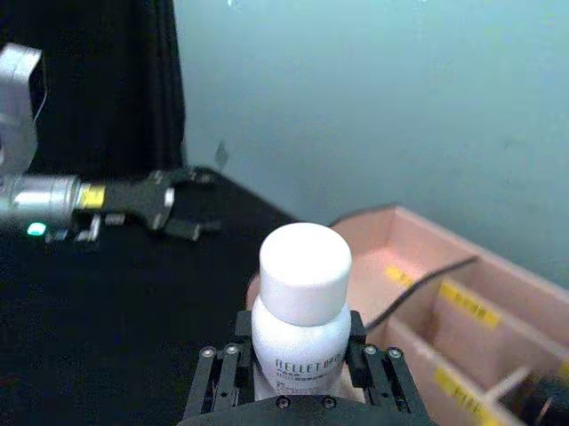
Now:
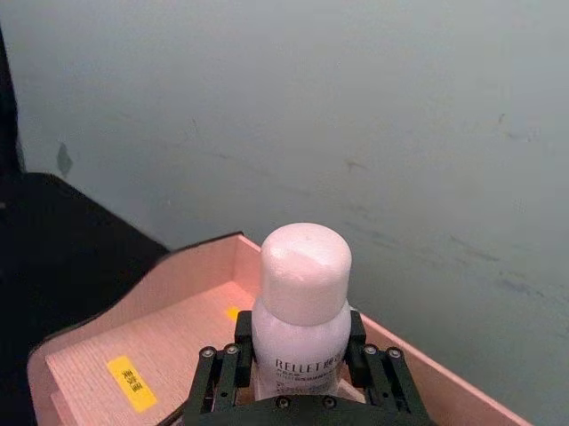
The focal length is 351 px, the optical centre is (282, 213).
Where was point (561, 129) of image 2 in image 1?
out of view
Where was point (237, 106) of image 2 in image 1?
[389, 96]
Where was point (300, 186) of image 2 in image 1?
[450, 165]
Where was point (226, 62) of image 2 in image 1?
[379, 57]
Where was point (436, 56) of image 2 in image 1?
out of view
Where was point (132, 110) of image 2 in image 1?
[286, 107]
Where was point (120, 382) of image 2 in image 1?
hidden
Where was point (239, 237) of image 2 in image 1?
[394, 207]
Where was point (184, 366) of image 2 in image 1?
[359, 303]
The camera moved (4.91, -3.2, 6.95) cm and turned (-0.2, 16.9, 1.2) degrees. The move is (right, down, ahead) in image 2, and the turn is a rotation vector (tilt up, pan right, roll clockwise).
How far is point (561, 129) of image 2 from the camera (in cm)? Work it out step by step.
Same point in image 1: out of view, so can't triangulate
Depth by eye ≈ 23.5 cm
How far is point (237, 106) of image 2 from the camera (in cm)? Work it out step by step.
Same point in image 1: (389, 96)
Lens distortion: small
Without the rotation = (389, 96) rotated by (0.2, -16.9, -1.2) degrees = (280, 99)
Parallax in x = 280 − 237 = 43 px
Pixels from centre = 280 − 282 = -2 px
Depth = (focal length × move right − pixels from centre × move ahead) / parallax = (351 × 4.91 − (-2) × 6.95) / 43 = (1723.41 − (-13.9)) / 43 = 1737.31 / 43 = 40.4 cm
